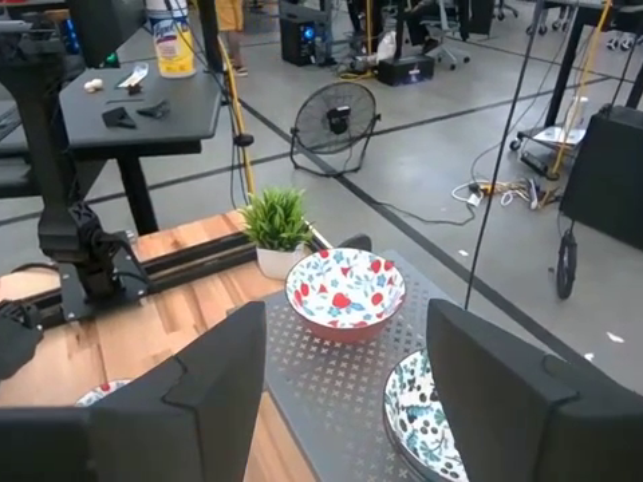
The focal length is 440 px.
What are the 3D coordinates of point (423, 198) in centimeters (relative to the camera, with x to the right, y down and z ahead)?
(61.0, -25.2, 261.7)

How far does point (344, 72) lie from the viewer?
470.2 centimetres

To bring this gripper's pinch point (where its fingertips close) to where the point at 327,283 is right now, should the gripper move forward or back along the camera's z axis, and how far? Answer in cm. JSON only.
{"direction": "forward", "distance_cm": 37.4}

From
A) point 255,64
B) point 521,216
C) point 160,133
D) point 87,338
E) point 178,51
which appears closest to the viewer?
point 87,338

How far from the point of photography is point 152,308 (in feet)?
2.30

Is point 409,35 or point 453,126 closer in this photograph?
point 453,126

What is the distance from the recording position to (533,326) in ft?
5.87

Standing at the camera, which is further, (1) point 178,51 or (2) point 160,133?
(1) point 178,51

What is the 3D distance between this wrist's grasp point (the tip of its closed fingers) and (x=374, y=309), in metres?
0.36

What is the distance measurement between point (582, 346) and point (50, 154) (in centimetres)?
185.9

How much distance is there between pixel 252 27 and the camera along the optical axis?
626.3 centimetres

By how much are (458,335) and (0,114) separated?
1.41 m

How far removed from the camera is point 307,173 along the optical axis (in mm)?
2890

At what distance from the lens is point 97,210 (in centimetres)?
254.1

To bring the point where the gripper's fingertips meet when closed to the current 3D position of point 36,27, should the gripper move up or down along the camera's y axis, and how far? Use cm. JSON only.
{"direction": "up", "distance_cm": 26.4}

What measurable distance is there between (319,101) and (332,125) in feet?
0.59

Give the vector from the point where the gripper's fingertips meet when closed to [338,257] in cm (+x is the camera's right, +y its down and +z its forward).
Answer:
(1.1, -0.1, 37.6)

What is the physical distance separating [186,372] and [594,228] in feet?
8.91

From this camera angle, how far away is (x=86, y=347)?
0.63m

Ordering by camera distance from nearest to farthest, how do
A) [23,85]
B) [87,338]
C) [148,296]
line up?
1. [23,85]
2. [87,338]
3. [148,296]

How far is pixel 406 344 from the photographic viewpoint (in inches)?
17.58

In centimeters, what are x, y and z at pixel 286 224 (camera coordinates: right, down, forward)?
(-5.7, -2.6, 68.9)

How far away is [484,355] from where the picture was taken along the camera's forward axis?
7.9 centimetres

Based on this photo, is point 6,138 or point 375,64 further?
point 375,64

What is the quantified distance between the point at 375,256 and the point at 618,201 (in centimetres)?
223.9

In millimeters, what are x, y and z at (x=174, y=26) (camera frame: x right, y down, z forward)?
(-411, -601, 1200)

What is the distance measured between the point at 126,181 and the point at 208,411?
5.357 ft
